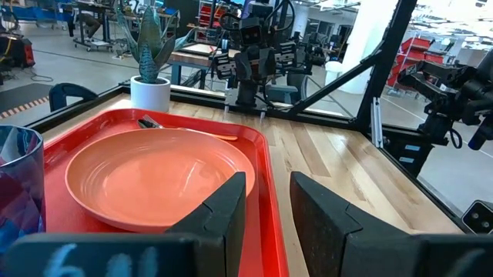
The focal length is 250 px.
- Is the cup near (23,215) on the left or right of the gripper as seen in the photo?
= left
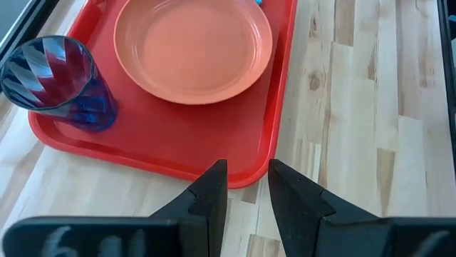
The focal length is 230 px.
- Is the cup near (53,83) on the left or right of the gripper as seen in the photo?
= left
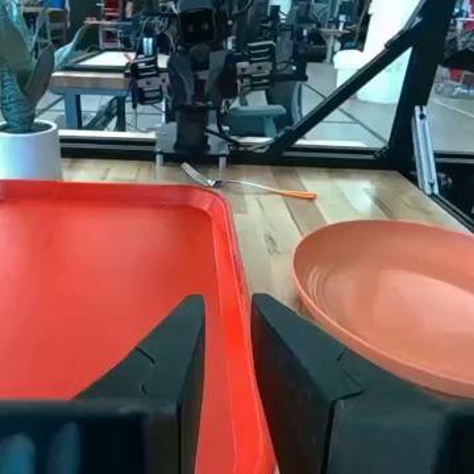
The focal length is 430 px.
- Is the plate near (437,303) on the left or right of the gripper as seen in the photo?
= right
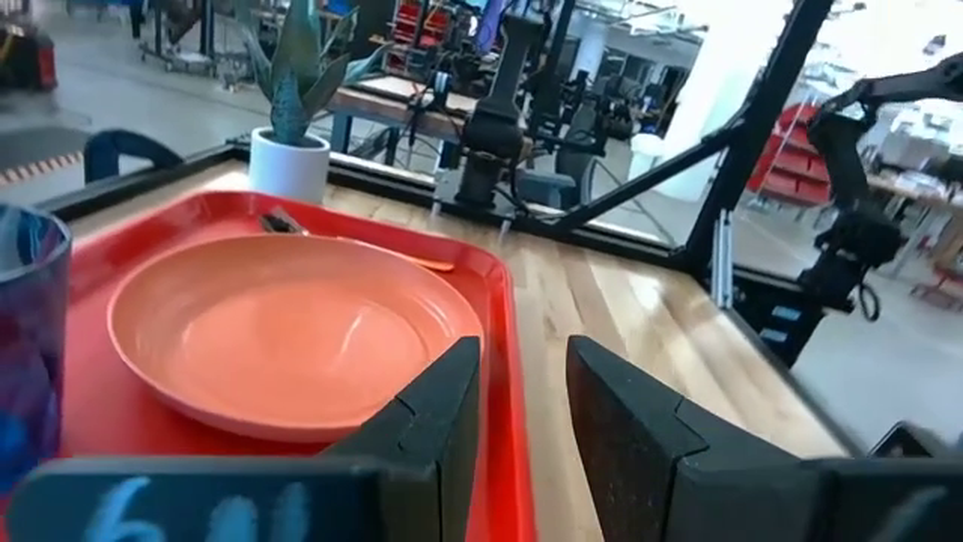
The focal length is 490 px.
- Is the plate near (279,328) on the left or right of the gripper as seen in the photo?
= left
